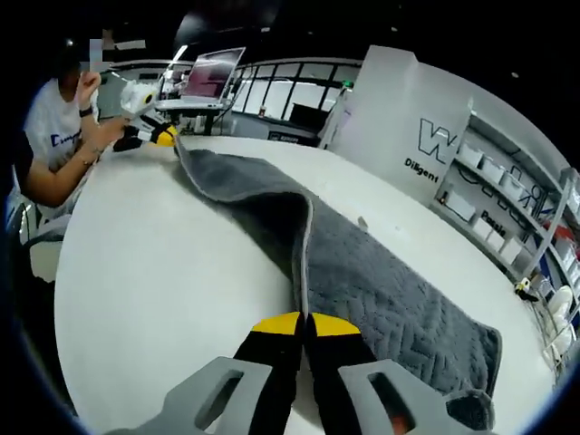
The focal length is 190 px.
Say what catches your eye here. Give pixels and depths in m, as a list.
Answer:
- laptop [208, 77]: 0.519 m

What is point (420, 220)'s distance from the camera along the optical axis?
574mm

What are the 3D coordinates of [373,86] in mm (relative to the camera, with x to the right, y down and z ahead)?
(1045, -1996, 2057)

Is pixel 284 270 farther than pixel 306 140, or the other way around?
pixel 306 140

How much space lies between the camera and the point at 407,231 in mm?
434

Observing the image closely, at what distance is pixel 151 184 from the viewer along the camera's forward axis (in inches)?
9.85

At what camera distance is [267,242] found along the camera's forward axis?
9.25 inches

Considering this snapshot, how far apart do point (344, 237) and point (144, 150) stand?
0.54 meters

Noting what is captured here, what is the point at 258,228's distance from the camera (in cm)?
25.2

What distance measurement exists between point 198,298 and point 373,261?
0.22 m

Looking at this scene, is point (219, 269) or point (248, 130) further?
point (248, 130)

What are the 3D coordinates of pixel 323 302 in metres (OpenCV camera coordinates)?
(0.023, 0.074, 0.177)

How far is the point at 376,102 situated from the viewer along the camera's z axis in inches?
84.28

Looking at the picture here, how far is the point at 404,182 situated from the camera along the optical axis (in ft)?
7.52

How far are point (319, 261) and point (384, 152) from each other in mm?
2629

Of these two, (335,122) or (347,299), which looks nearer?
(347,299)

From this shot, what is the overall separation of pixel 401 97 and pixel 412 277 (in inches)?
108.89

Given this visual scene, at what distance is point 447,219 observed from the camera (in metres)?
1.91
